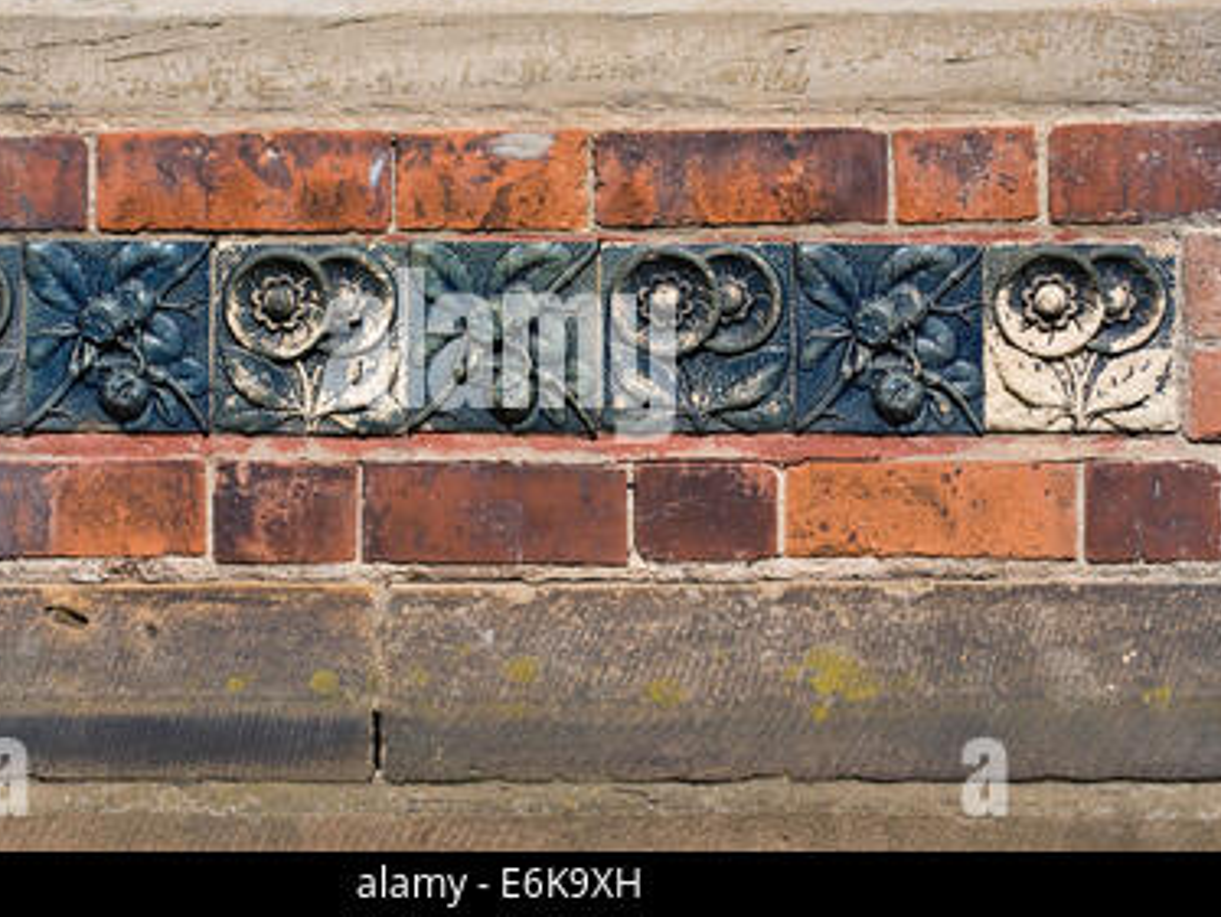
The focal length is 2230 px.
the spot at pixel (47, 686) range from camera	1.75 m.
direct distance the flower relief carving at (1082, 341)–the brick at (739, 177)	0.30 m.
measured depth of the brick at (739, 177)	1.75 m.
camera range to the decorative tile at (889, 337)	1.75 m.
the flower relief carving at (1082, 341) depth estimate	1.74 m.
